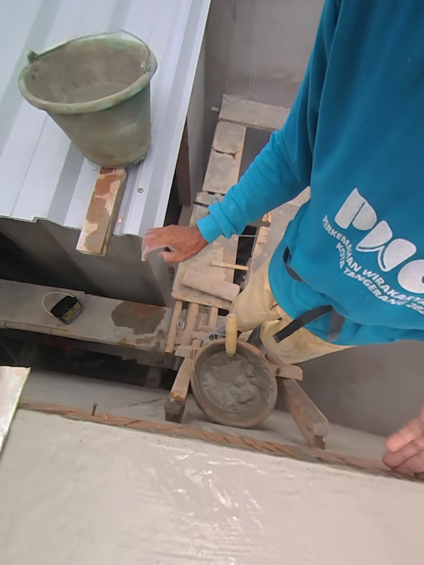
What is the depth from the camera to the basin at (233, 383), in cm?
74.0
